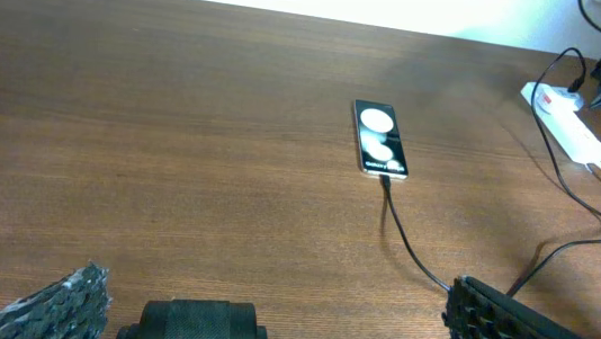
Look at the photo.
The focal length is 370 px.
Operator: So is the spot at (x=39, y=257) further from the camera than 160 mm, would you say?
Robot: yes
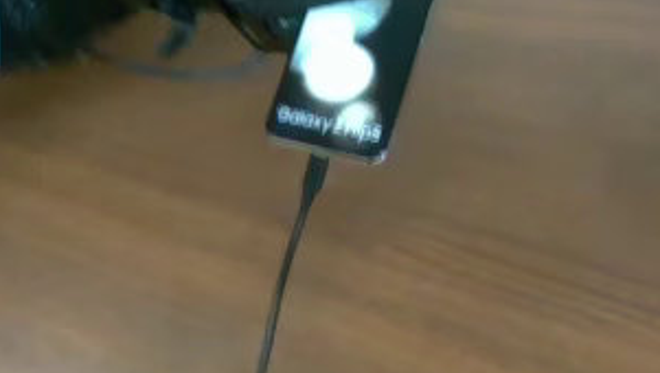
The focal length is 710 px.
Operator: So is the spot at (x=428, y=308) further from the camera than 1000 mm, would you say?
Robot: no
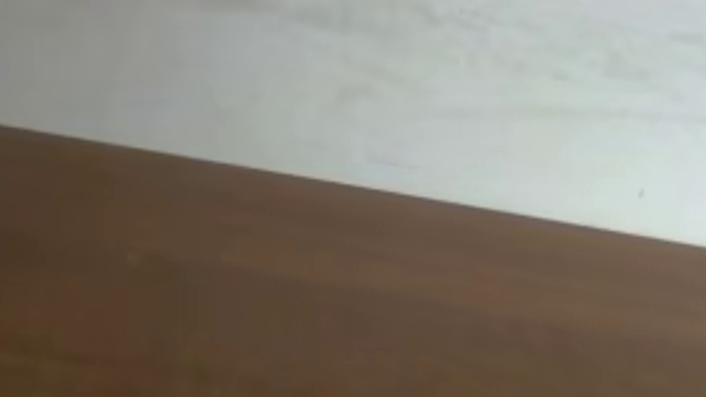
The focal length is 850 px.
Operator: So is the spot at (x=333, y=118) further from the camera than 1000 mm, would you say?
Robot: no
